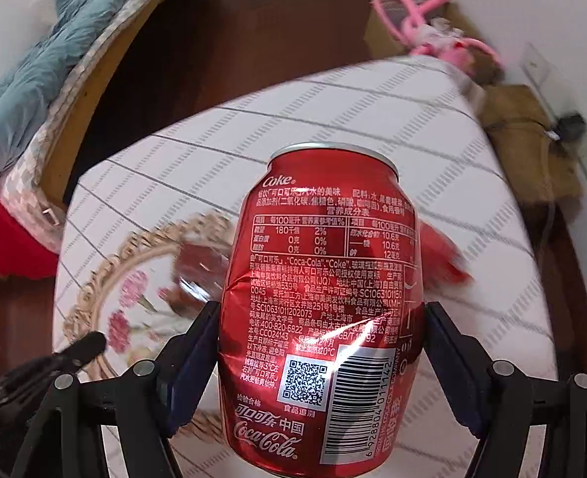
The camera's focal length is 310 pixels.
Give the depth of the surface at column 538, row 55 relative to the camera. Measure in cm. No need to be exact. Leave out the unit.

38

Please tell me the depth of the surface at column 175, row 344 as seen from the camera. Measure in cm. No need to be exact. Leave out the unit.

8

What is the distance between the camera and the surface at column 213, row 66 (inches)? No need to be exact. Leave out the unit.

46

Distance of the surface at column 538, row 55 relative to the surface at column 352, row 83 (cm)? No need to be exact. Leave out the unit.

48

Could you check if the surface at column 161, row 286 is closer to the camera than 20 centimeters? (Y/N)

N.

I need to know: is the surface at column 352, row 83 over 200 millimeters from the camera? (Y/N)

Y.

